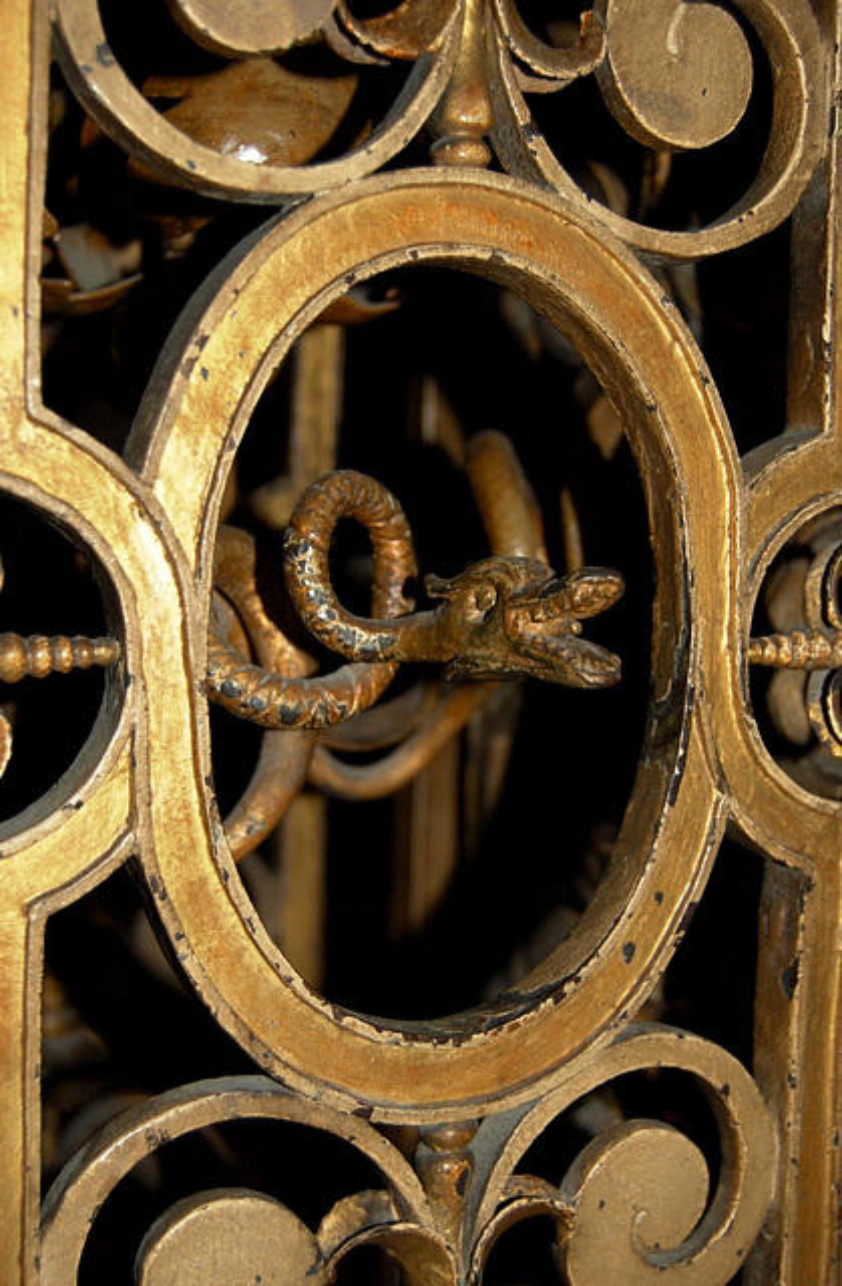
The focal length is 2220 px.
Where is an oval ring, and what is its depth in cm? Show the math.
Pixel: (686, 654)
Edges: (453, 1112), (461, 179)
Apparent size = sqrt((461 - 453)**2 + (1112 - 179)**2) = 933 px
Actual size ~ 26.0 cm
Depth = focal length * actual size / apparent size = 2220 * 26.0 / 933 = 61.9 cm
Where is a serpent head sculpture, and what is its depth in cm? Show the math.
Pixel: (449, 635)
Edges: (212, 631), (621, 591)
Apparent size = sqrt((621 - 212)**2 + (631 - 591)**2) = 411 px
Actual size ~ 12.0 cm
Depth = focal length * actual size / apparent size = 2220 * 12.0 / 411 = 64.8 cm
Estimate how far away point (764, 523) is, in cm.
66.4
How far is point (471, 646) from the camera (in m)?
0.630
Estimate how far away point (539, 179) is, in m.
0.625
